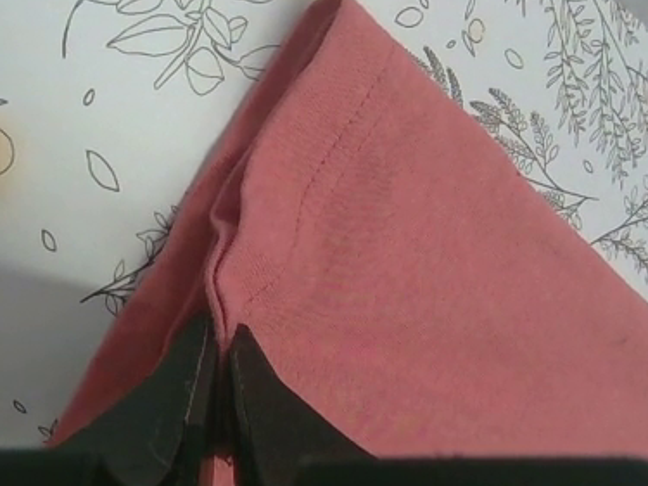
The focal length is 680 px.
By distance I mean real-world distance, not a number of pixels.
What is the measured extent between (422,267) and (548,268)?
1.91 inches

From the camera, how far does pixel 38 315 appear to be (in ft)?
0.426

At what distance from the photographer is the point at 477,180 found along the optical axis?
0.196 metres

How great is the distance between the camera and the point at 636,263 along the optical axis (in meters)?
0.246

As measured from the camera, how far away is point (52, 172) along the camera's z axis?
12.8 cm

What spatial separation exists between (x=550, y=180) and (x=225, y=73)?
0.369 ft

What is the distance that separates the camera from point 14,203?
12.5 centimetres

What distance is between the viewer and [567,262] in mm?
223

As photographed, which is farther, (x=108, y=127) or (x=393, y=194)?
(x=393, y=194)

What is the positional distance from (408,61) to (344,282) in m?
0.058

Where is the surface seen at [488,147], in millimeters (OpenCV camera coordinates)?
(44, -26, 194)

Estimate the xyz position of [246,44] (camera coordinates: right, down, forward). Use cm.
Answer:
(-1.7, -4.4, 15.0)

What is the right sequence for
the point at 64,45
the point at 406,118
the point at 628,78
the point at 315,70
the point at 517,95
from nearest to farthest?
the point at 64,45 < the point at 315,70 < the point at 406,118 < the point at 517,95 < the point at 628,78

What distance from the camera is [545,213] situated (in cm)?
21.1

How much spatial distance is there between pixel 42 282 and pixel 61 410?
2.8 centimetres

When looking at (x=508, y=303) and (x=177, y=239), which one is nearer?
(x=177, y=239)

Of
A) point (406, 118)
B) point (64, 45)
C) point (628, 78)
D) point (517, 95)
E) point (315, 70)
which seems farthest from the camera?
point (628, 78)

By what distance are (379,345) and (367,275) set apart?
0.075 ft

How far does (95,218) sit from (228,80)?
42 millimetres

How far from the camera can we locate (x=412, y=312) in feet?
0.651

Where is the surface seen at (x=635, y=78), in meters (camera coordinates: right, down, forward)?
(0.098, -0.052, 0.232)

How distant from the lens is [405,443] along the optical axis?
0.696ft

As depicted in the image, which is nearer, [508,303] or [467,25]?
[467,25]
